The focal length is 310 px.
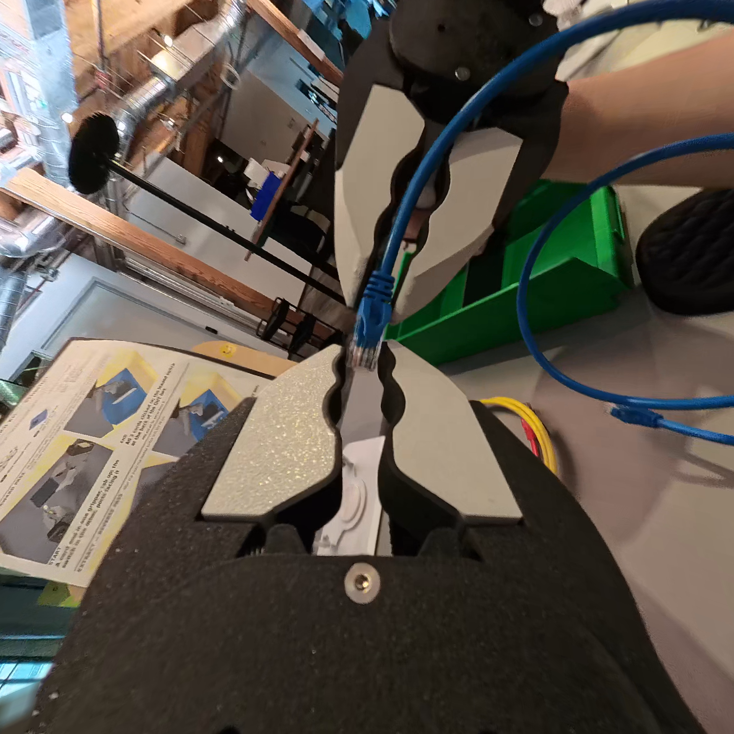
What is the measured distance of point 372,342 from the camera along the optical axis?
117 millimetres

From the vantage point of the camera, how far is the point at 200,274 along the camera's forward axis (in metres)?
2.804

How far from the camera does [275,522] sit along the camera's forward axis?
0.062 meters

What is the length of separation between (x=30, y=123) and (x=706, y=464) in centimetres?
349.1

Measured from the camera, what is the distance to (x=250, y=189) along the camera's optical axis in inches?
89.48

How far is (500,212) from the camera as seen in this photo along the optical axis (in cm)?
12.3

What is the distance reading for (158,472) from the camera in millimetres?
384

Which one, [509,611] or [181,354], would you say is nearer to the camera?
[509,611]

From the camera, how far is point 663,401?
198mm

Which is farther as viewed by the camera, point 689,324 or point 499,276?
point 499,276

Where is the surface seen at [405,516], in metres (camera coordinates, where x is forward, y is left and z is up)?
(0.072, -0.009, -0.035)

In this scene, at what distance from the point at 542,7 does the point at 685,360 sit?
0.881 feet

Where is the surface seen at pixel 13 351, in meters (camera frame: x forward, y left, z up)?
(2.907, 3.340, 0.143)

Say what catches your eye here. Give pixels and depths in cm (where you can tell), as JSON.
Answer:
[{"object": "blue ethernet cord", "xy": [425, 172]}, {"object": "green divided bin", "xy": [536, 293], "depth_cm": 31.1}, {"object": "standing instruction sheet", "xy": [99, 437], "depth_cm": 39.1}]

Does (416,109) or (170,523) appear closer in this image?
(170,523)

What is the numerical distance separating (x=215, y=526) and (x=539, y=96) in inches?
7.42

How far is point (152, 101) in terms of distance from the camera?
3.487 m
